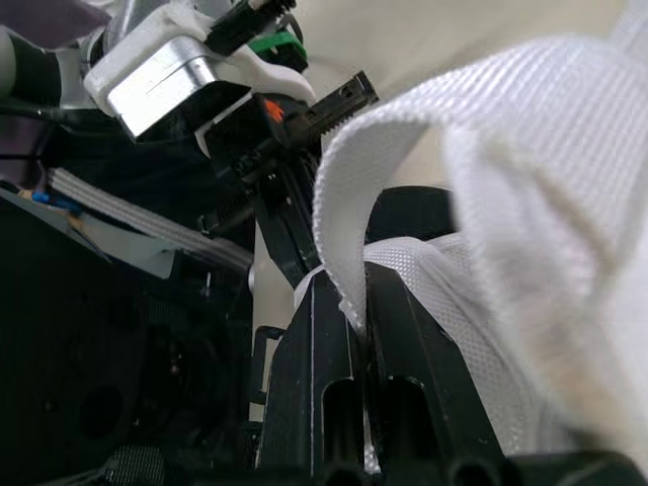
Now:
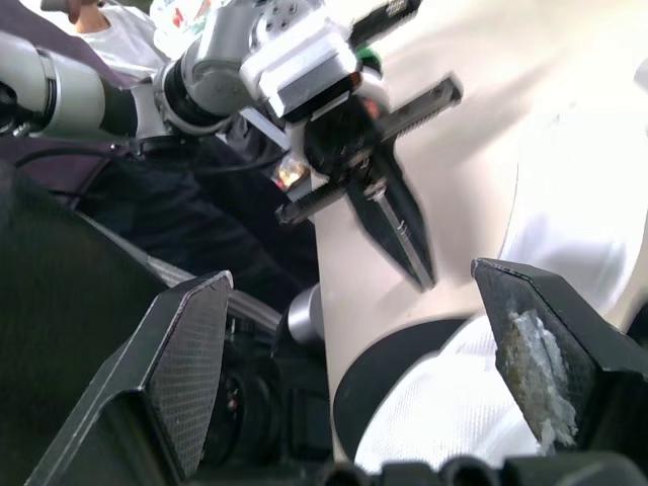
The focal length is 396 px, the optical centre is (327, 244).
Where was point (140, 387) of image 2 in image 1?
on the gripper
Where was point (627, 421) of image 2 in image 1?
on the gripper
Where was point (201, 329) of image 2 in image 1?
on the gripper
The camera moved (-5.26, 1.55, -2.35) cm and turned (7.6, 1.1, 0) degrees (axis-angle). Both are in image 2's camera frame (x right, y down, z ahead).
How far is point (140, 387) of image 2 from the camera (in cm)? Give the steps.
Same point in image 1: it moves with the camera, so can't triangulate
Depth ≈ 6.0 cm
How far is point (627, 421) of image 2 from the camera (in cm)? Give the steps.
Same point in image 1: it moves with the camera, so can't triangulate
Depth ≈ 6.0 cm
